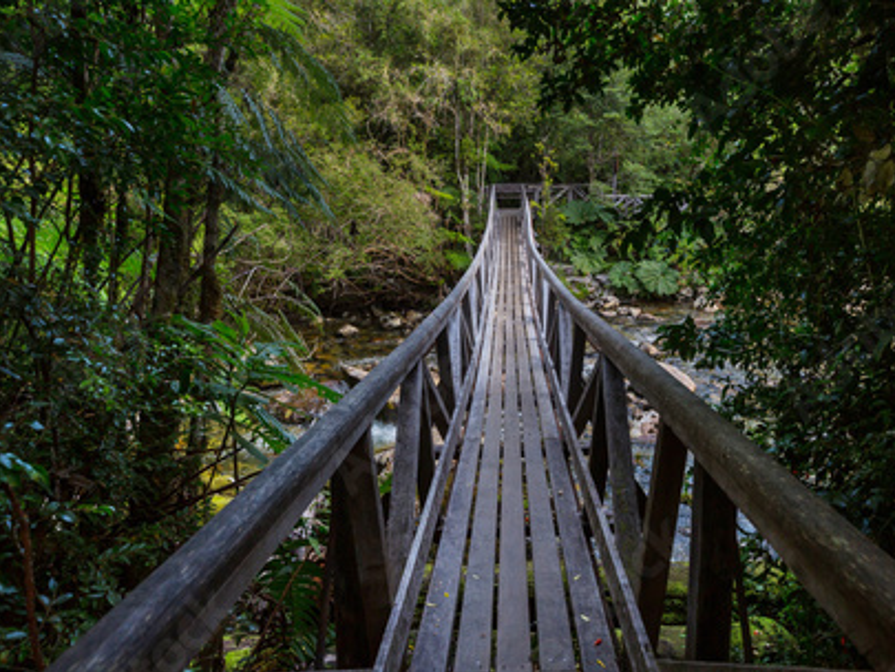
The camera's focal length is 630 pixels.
Need to know if the vertical railing post at pixel (710, 582) is further from the camera than the handrail post at pixel (359, 558). Write 1 for yes and 0 for no.

0

What's the depth of the surface at (23, 334) in this frame? Round it.

That's 2.6 m.

Would the surface at (153, 113) be more than 4 m from the camera in this shot? Write 1 for yes and 0 for no.

0

Which has the larger depth value, the surface at (723, 529) or the surface at (153, 111)?

That would be the surface at (153, 111).

